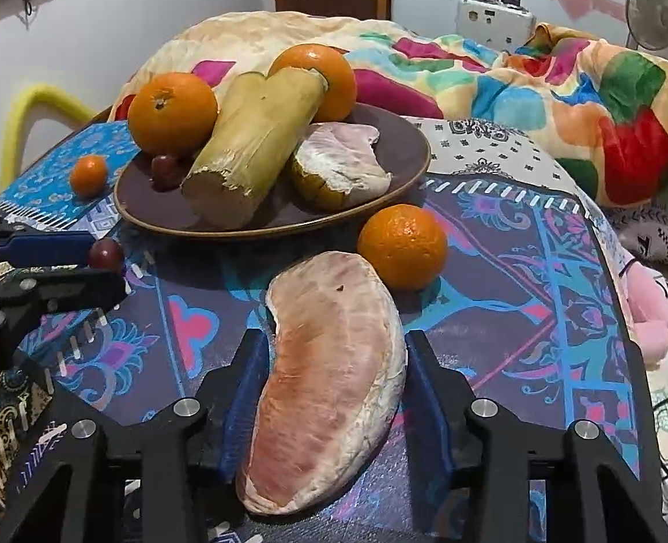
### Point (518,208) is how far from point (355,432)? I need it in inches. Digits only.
6.3

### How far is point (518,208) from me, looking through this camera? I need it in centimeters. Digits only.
18.5

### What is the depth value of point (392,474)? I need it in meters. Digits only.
0.093

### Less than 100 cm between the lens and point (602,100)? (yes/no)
Yes

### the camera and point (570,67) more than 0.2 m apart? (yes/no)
Yes

